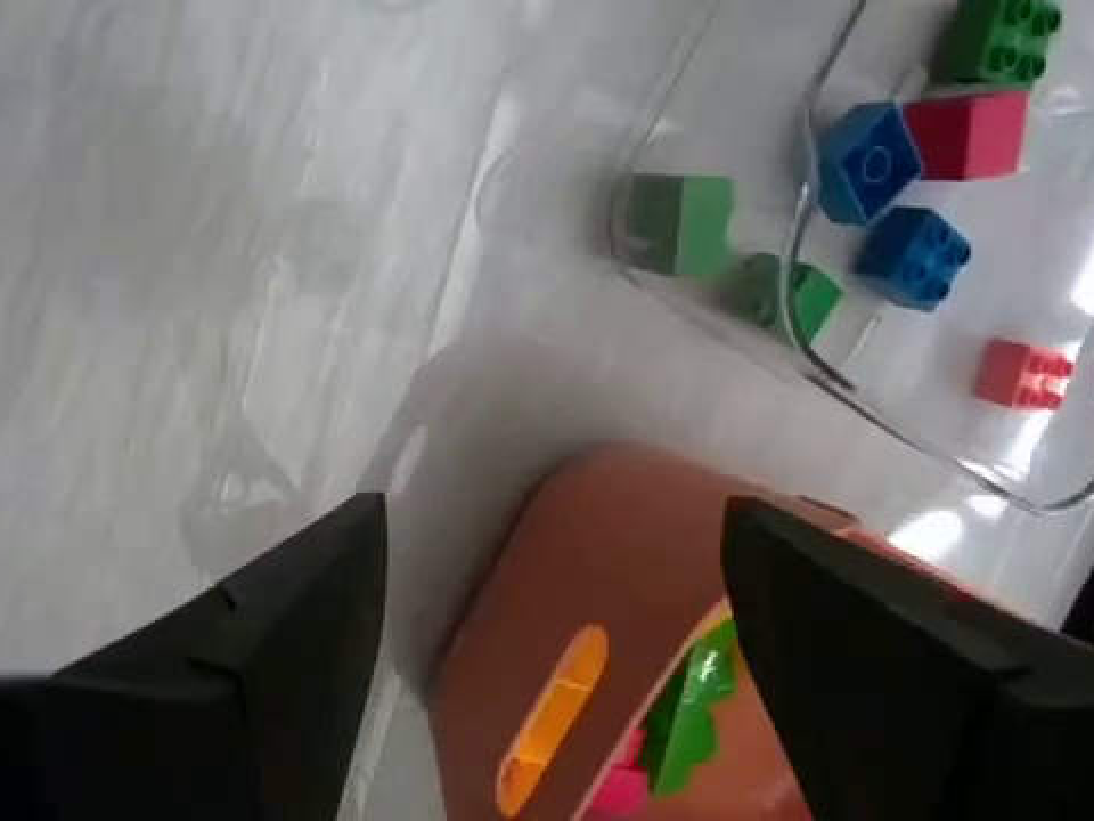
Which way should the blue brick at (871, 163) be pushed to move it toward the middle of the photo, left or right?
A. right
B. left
B
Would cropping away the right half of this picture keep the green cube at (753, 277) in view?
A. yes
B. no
B
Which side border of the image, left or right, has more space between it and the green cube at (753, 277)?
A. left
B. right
A
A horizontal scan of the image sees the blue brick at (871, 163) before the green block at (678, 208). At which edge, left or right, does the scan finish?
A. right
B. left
B
